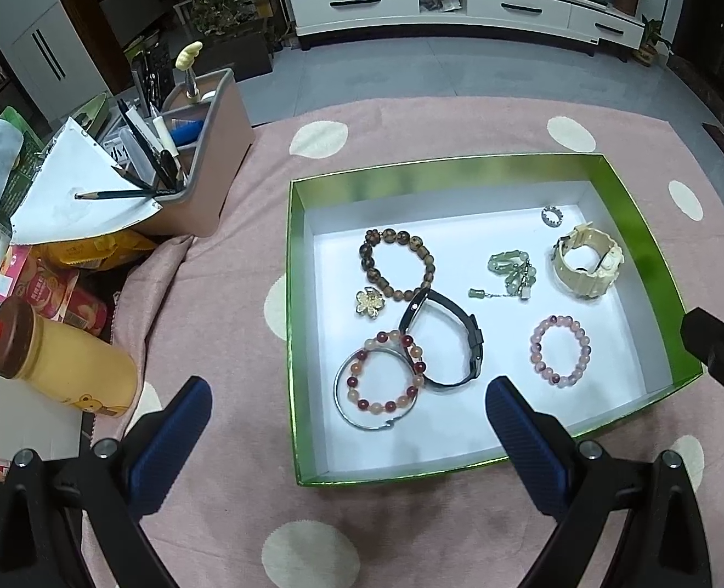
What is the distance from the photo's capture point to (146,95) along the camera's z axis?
0.263 metres

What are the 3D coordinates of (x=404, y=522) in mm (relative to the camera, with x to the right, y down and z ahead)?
(31, 159, 193)

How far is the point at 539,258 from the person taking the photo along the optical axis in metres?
0.267

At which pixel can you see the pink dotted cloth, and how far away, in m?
(304,494), 0.208 m

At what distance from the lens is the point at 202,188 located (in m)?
0.283

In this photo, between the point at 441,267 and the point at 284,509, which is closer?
the point at 284,509

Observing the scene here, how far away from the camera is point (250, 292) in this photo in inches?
11.10

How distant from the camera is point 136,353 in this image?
0.256 meters

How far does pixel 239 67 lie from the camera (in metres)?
1.227

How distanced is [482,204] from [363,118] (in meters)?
0.187

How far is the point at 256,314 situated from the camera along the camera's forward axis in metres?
0.272

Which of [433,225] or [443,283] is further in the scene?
[433,225]

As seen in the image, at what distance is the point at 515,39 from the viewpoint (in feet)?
4.156

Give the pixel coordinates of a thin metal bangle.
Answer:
(348, 406)

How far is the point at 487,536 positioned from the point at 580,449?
7.07 inches

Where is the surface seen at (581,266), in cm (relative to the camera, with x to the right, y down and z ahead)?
(20.0, -2.3, 25.9)

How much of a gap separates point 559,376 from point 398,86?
1.246 metres

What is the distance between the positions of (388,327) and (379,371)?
35 mm

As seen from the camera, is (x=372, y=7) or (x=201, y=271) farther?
(x=372, y=7)
